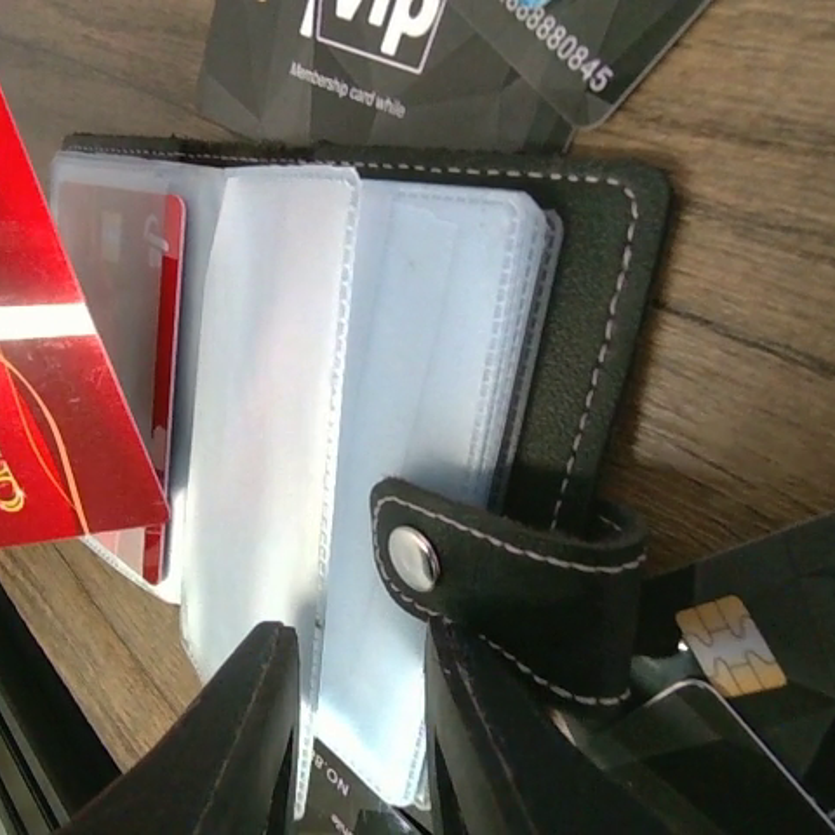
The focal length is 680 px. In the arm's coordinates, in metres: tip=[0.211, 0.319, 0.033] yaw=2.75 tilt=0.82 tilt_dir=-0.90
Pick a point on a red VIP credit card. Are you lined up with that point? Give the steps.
Red VIP credit card: at (2, 421)
Going straight down, the gripper lands at: (406, 641)
Gap right in the image ≈ -0.077 m
Gap up in the image ≈ 0.031 m
Image right, in the arm's axes = (cos(yaw), sin(yaw)) = (cos(2.75), sin(2.75)) = (-0.924, 0.382)
Image up, in the arm's axes = (-sin(yaw), cos(yaw)) = (-0.382, -0.924)
Move = gap right × image right + gap up × image up = -0.077 × (-0.924, 0.382) + 0.031 × (-0.382, -0.924) = (0.059, -0.058) m
New position = tip + move = (0.211, 0.319) + (0.059, -0.058) = (0.270, 0.261) m
Distance to move = √(0.059² + (-0.058)²) = 0.083 m
Lined up (within 0.02 m)? 0.083 ≥ 0.02, so no
